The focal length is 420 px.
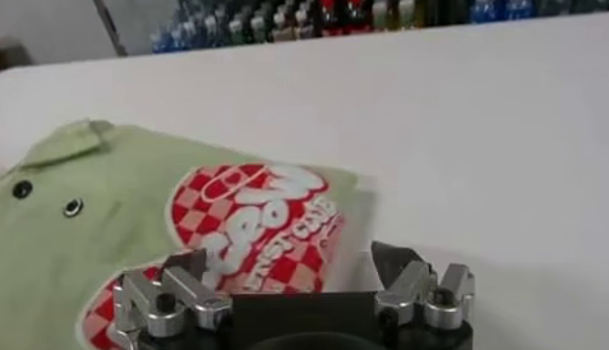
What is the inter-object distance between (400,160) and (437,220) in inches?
2.26

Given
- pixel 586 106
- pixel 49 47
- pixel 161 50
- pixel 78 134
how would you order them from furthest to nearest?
pixel 49 47 > pixel 161 50 > pixel 78 134 > pixel 586 106

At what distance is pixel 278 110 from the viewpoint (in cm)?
36.7

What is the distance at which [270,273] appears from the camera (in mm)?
230

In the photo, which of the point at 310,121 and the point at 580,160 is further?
the point at 310,121

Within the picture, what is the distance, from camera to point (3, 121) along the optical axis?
471 millimetres

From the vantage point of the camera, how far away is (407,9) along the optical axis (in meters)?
1.10

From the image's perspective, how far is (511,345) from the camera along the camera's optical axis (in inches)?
7.40

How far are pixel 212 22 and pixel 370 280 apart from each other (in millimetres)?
1206

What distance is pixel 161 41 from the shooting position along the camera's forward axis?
1.34 m

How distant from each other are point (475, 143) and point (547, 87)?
0.278 feet

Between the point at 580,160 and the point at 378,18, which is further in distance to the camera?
the point at 378,18

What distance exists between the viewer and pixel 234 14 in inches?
53.06

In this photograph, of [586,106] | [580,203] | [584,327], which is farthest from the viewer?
[586,106]

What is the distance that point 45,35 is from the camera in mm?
2204

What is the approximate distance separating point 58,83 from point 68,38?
6.646 feet

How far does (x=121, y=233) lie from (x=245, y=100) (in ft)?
0.56

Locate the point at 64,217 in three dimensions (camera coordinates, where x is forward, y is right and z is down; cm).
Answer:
(31.0, -18.4, 3.3)

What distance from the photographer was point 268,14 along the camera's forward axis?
1.27m

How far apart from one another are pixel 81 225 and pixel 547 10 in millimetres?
1131

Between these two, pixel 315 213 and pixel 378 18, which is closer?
pixel 315 213

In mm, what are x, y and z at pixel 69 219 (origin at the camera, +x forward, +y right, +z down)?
(308, -179, 33)

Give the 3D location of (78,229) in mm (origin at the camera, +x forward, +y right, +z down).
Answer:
(297, -165, 40)
